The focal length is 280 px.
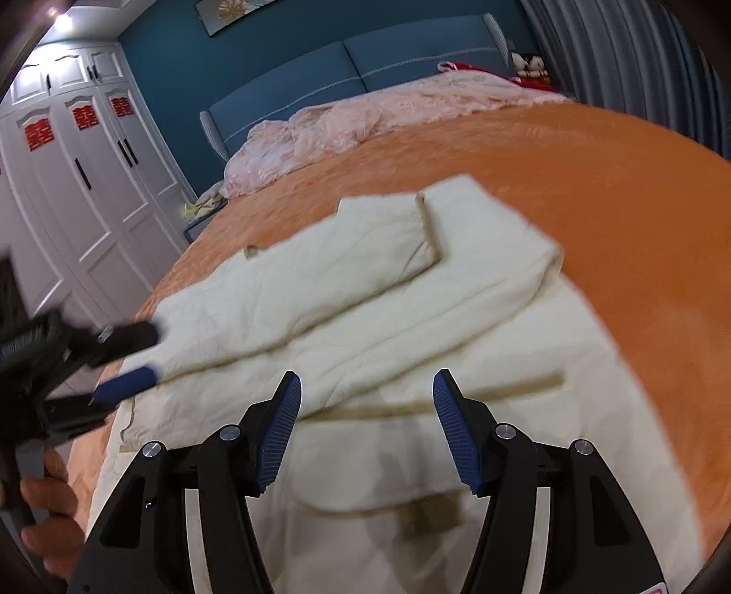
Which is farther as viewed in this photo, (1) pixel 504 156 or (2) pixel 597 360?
(1) pixel 504 156

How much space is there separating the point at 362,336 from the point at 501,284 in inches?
4.17

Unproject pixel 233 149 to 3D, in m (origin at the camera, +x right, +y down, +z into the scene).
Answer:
(-0.790, -0.947, 1.373)

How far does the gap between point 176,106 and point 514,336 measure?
2249mm

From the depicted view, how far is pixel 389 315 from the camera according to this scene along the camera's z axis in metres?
0.21

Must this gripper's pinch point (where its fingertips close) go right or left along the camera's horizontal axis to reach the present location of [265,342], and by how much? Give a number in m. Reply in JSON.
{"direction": "left", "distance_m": 0.091}

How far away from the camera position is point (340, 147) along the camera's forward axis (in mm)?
1003

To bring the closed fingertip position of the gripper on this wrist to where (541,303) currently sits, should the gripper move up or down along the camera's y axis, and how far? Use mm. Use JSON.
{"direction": "up", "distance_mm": 39}

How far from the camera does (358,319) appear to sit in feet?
0.72

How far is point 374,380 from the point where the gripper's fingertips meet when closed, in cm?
4.4

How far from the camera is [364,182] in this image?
567mm

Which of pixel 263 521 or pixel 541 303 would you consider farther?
pixel 541 303

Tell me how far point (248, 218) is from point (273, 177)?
0.44 meters

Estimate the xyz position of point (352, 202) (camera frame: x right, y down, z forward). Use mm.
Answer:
(-19, -148, 382)

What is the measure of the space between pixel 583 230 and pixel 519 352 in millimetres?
187

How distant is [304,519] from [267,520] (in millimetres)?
26

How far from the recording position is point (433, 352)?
0.17 m

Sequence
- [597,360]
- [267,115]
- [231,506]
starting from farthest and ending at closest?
1. [267,115]
2. [597,360]
3. [231,506]

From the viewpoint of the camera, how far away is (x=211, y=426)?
0.20 metres

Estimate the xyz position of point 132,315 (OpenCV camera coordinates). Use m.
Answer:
(-1.147, 0.040, 1.044)

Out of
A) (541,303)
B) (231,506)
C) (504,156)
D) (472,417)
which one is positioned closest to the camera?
(231,506)

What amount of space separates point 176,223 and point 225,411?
1835 mm

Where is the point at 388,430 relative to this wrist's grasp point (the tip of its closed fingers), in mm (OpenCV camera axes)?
(11, 30, 15)

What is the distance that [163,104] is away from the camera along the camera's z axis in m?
1.21

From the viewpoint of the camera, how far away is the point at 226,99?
121.5 cm

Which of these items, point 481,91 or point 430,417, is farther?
point 481,91

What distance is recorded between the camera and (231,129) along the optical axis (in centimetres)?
130.7
